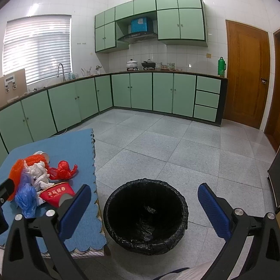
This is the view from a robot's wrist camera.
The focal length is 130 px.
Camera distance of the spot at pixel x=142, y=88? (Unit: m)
2.24
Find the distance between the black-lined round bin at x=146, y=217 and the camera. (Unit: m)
0.63
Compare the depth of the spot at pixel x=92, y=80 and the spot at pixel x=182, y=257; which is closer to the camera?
spot at pixel x=182, y=257
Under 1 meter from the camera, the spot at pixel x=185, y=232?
yes
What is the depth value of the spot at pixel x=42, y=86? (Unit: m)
1.64
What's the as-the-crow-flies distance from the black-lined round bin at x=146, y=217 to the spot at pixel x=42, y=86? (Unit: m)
2.36
